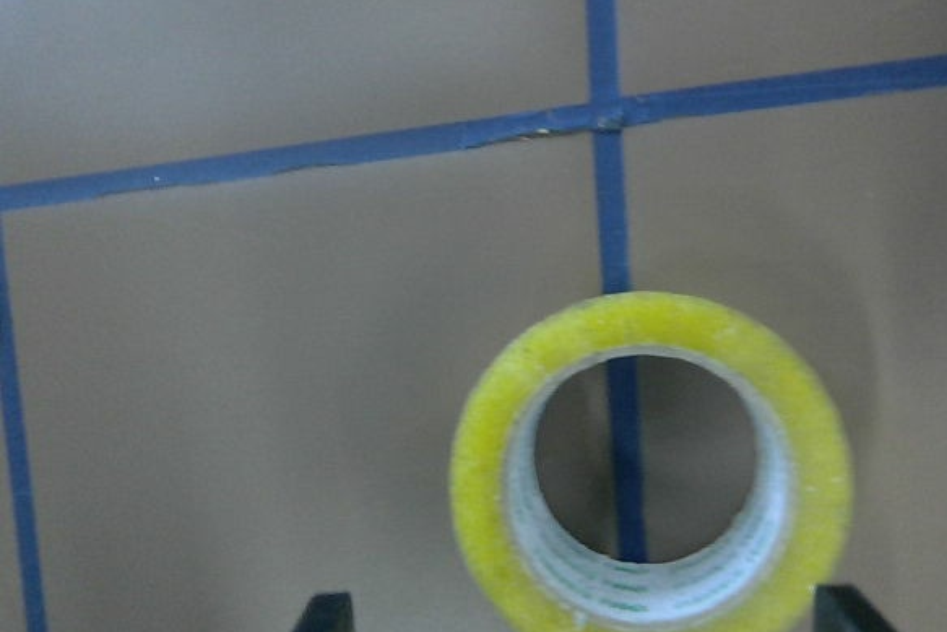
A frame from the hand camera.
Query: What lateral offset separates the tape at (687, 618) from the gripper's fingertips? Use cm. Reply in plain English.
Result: To be in line with the tape at (687, 618), the fingertips should slide 3.4 cm right.
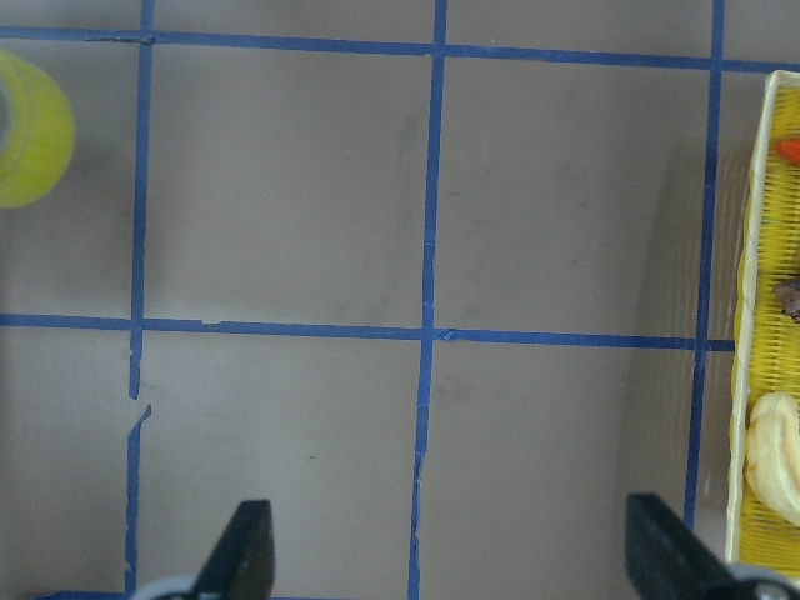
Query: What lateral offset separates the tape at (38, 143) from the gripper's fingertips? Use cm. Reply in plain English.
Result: To be in line with the tape at (38, 143), the fingertips should slide 27.4 cm left.
